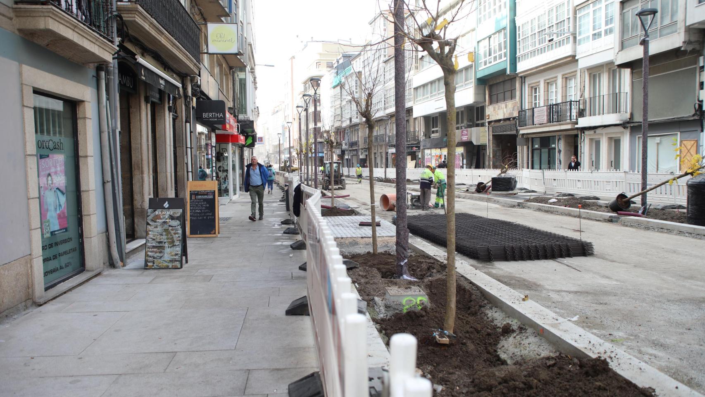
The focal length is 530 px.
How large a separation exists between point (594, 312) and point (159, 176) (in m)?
10.2

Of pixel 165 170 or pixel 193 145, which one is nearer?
pixel 165 170

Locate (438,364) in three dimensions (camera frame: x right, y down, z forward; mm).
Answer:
(692, 1332, 4223)

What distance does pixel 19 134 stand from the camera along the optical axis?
561 centimetres

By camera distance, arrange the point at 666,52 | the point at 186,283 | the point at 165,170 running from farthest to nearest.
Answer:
the point at 666,52 → the point at 165,170 → the point at 186,283

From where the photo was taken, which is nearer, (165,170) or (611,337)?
(611,337)

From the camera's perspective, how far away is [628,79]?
26.8 meters

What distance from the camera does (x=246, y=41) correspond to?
104ft

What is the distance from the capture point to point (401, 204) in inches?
284

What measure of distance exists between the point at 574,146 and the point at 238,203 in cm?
2077

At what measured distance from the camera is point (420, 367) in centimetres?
415

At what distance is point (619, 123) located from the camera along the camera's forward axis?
26500mm

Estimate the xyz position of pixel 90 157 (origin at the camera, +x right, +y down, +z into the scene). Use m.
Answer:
(-3.74, -0.58, 7.51)

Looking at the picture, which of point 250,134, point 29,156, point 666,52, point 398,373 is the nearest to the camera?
point 398,373

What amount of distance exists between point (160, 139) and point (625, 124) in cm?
2287

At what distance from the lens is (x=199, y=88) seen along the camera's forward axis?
17.0 meters

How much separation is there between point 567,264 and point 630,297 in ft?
6.76

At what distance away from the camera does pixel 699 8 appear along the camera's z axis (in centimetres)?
1995

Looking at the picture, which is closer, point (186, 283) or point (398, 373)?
point (398, 373)

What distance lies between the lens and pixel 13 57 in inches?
220

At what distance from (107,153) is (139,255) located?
228cm

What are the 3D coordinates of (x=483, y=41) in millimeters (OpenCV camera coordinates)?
(9712, -11608, 38938)

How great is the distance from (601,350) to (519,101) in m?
34.2
